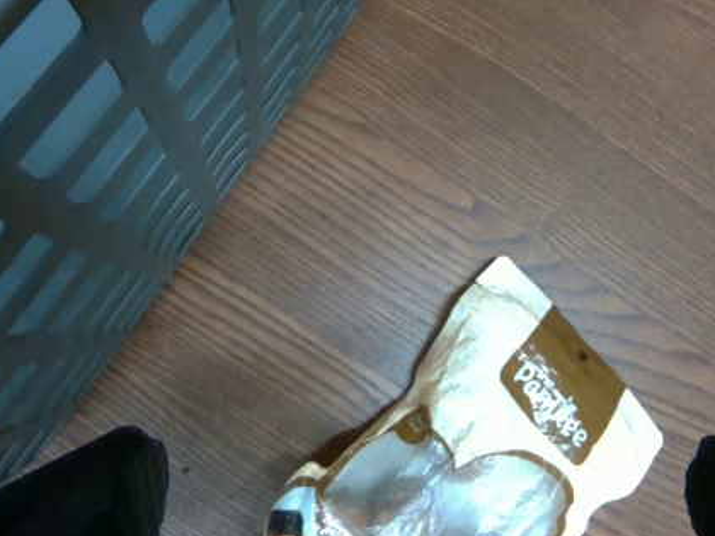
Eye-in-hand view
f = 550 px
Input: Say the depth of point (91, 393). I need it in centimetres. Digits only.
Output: 30.8
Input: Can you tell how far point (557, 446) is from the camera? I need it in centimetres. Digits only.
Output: 29.0
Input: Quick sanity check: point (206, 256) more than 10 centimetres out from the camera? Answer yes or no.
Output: Yes.
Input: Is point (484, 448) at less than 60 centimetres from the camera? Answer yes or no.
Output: Yes.
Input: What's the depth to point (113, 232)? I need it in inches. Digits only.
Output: 6.9
